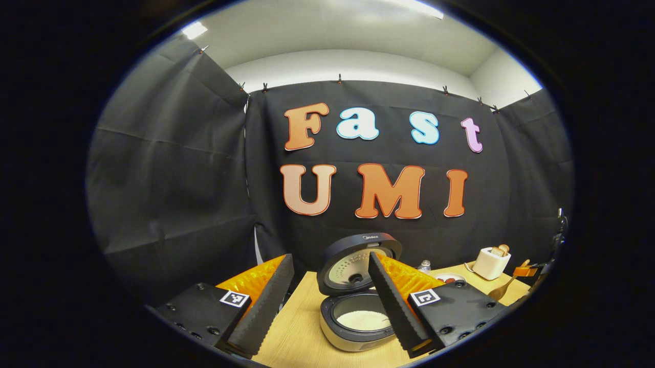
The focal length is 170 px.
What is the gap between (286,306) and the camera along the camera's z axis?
0.469 meters

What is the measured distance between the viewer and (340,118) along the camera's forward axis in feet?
2.772

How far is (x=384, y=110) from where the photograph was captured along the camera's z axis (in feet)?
2.599

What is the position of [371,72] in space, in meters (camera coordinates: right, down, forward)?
(0.299, -0.919, 0.867)

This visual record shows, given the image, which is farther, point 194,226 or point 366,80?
point 366,80

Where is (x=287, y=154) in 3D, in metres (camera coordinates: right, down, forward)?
(-0.242, -0.209, 0.920)

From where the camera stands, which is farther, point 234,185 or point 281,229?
point 281,229

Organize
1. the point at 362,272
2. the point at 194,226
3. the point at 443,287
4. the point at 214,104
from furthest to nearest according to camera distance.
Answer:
the point at 214,104, the point at 194,226, the point at 362,272, the point at 443,287

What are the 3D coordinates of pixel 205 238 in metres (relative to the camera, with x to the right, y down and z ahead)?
(-0.535, 0.262, 0.527)

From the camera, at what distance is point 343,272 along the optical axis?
37.3 cm

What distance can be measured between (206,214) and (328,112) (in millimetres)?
882

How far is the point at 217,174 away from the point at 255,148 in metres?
0.349

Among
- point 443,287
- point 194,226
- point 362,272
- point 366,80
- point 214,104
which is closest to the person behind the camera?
point 443,287

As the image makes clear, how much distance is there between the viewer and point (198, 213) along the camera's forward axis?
1.710 feet

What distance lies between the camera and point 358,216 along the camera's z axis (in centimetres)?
80.2

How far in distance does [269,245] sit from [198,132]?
87.1cm

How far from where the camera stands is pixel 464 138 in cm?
68.4

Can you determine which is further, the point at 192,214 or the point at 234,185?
the point at 234,185

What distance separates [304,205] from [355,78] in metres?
1.005

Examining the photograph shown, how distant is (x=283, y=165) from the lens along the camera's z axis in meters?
0.924

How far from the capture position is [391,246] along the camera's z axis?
36.3cm

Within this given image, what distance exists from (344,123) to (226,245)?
0.960 meters

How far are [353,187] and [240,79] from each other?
1422 mm
